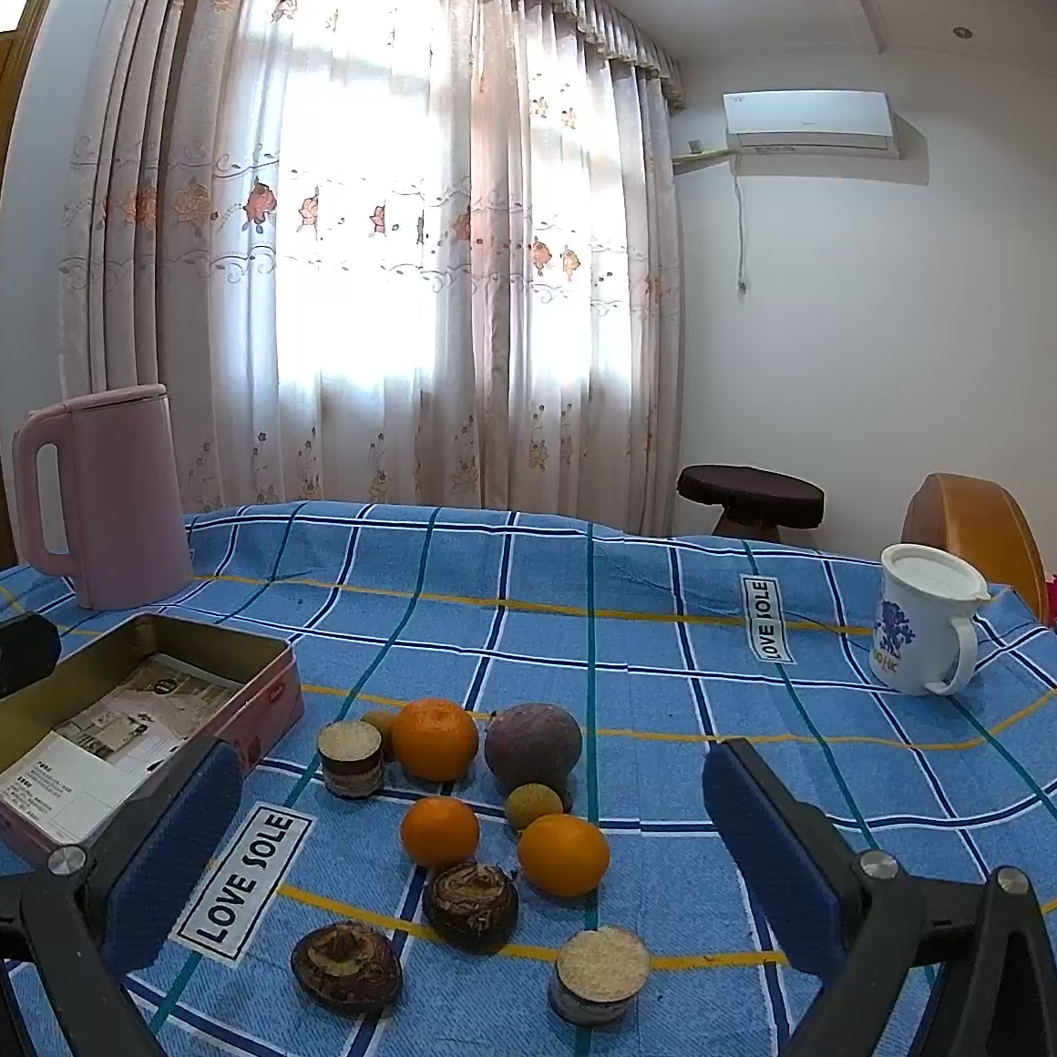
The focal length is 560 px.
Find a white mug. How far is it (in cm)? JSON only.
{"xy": [919, 626], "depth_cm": 31.8}
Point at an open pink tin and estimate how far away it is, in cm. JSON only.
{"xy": [271, 692], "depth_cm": 31.3}
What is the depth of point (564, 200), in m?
1.634
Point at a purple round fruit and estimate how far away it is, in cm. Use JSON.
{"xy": [534, 747], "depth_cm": 26.5}
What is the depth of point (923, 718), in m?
0.306
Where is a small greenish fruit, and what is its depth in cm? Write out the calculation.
Pixel: (534, 805)
Edges: (505, 818), (557, 790)
Apparent span = √((557 − 505)² + (818 − 790)²) = 59 px
True span ≈ 2.8 cm
Distance = focal length × true span / apparent span = 560 × 2.8 / 59 = 26.6 cm
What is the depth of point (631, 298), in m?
2.012
